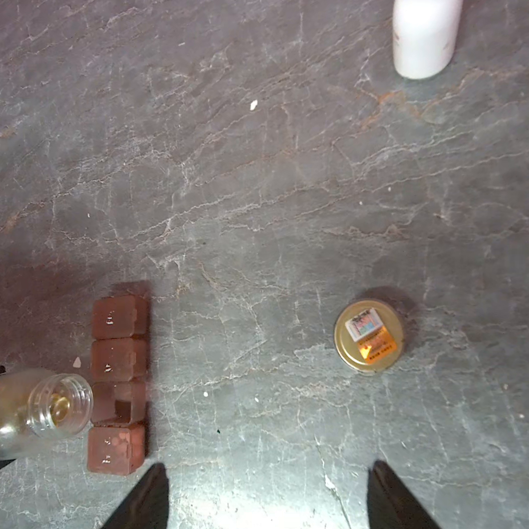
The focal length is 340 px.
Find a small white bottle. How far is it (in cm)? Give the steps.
Pixel: (425, 36)
Edges: (392, 40), (456, 40)
Apparent span = 456 - 392 = 64 px
Actual span ≈ 3.4 cm
Distance from the camera = focal length · actual span / apparent span = 340 · 3.4 / 64 = 18.1 cm
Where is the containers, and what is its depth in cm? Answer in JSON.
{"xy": [119, 358], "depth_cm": 24.0}
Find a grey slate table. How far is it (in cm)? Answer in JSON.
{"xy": [517, 234], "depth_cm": 18.1}
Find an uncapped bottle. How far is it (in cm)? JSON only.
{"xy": [6, 416], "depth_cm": 19.4}
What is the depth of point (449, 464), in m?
0.178
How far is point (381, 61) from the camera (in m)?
0.222
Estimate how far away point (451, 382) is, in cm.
18.4
